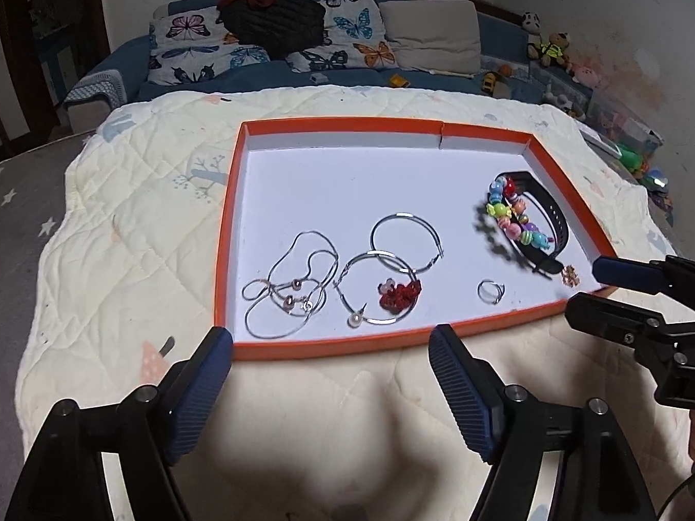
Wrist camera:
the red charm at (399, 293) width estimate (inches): 0.9
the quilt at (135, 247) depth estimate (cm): 19.6
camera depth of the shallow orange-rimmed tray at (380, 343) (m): 0.154
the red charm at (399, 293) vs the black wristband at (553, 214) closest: red charm
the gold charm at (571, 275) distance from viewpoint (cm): 20.0
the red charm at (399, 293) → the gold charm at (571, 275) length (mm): 156
